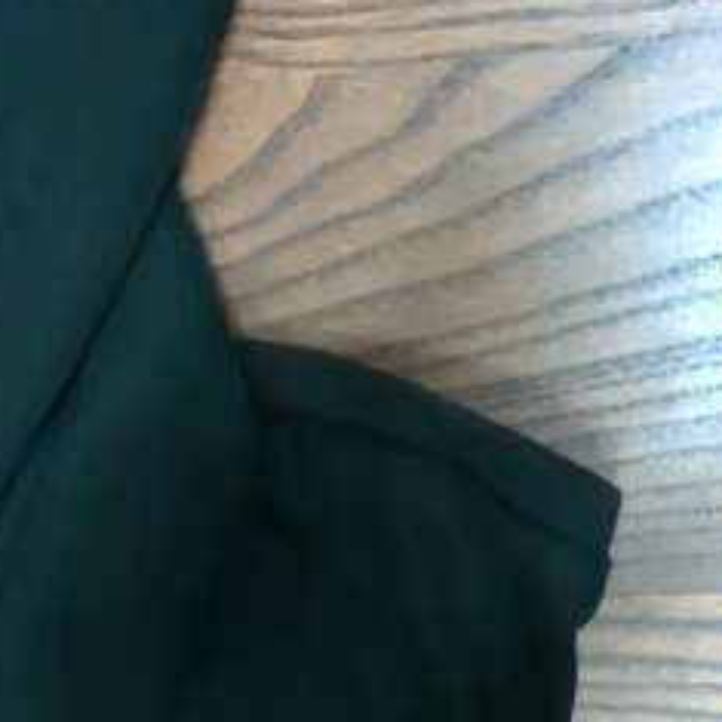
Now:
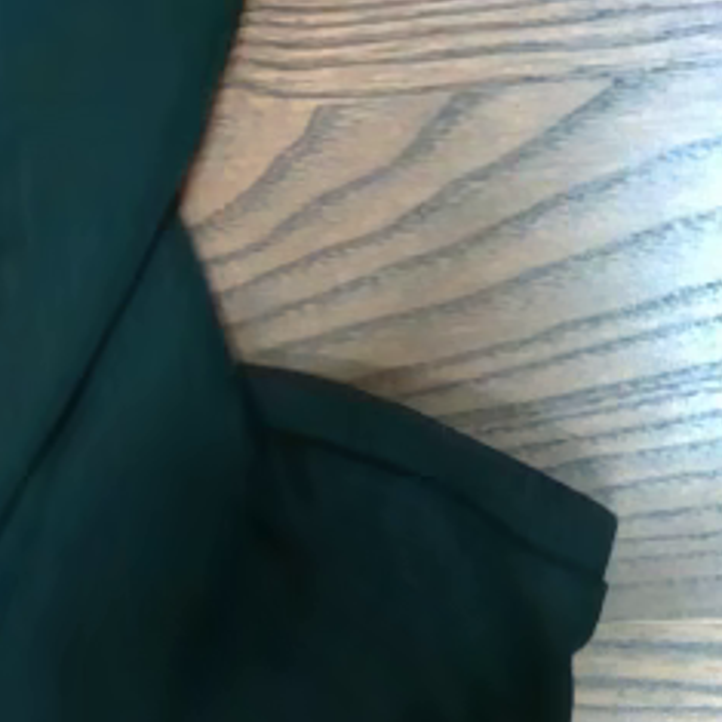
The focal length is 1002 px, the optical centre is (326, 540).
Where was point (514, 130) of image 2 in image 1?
[517, 99]
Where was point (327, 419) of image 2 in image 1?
[328, 394]
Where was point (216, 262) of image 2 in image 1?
[216, 236]
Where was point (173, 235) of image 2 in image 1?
[172, 208]
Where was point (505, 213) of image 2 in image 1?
[508, 184]
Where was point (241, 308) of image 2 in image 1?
[242, 282]
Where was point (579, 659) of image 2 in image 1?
[583, 636]
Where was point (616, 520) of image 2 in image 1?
[620, 496]
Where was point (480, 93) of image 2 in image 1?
[483, 62]
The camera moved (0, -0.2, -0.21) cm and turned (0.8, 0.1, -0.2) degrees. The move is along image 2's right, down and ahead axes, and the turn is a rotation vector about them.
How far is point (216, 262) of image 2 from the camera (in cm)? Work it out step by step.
Match in image 1: (216, 236)
Lens distortion: small
Without the rotation = (216, 236) rotated by (-0.8, -0.1, 0.2) degrees = (216, 251)
Parallax in y = 251 − 262 = -11 px
Pixels from centre = 251 − 540 = -289 px
Depth = (focal length × move down − pixels from centre × move ahead) / parallax = (1002 × (-0.2) − (-289) × (-0.21)) / (-11) = (-200.4 − 60.69) / (-11) = -261.09 / (-11) = 23.7 cm
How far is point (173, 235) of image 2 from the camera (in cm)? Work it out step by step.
Match in image 1: (172, 208)
Lens distortion: small
Without the rotation = (172, 208) rotated by (-0.8, -0.1, 0.2) degrees = (172, 223)
Parallax in y = 223 − 235 = -12 px
Pixels from centre = 223 − 540 = -317 px
Depth = (focal length × move down − pixels from centre × move ahead) / parallax = (1002 × (-0.2) − (-317) × (-0.21)) / (-12) = (-200.4 − 66.57) / (-12) = -266.97 / (-12) = 22.2 cm
